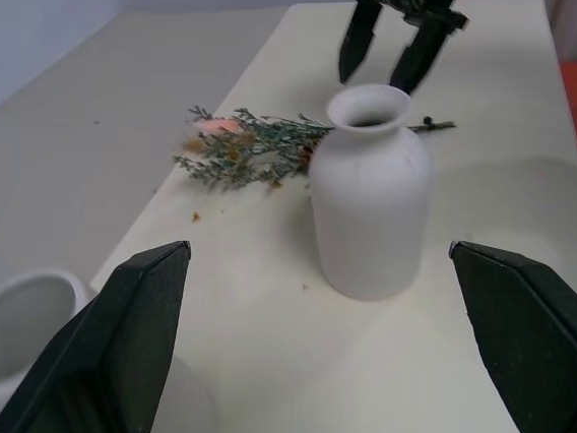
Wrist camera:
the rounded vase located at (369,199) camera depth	22.3 cm.
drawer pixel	No drawer in view.
